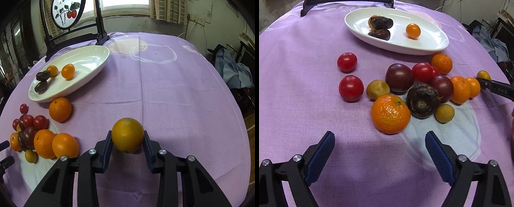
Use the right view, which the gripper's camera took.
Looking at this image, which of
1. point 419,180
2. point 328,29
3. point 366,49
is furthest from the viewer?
point 328,29

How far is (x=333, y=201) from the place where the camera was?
0.086 m

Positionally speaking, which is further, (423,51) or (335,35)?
(335,35)

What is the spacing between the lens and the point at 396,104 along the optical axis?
0.125 m

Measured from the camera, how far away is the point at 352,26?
23.6 centimetres

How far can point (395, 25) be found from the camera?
0.287 metres

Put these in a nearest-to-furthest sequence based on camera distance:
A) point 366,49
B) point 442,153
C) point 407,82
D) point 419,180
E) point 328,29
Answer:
1. point 442,153
2. point 419,180
3. point 407,82
4. point 366,49
5. point 328,29

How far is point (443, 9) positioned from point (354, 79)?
4.282 feet

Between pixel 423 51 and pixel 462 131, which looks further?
pixel 423 51

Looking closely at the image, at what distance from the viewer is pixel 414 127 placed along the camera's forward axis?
0.490 feet

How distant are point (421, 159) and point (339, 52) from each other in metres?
0.208

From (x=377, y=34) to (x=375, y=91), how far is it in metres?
0.122

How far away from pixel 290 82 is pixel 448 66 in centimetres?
26.8

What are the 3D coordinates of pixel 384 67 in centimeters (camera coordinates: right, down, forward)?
(-0.4, -5.9, 19.5)

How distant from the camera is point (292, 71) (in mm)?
153

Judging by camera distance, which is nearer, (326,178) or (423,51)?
(326,178)

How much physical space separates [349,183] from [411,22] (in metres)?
0.412

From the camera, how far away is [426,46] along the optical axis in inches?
9.99

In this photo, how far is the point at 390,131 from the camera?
12.2 cm

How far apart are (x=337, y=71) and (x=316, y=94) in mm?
49

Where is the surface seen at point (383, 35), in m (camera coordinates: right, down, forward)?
(-0.003, -0.120, 0.198)

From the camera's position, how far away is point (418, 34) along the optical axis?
250 millimetres

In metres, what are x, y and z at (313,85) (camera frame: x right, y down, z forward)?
(-0.101, -0.024, 0.151)
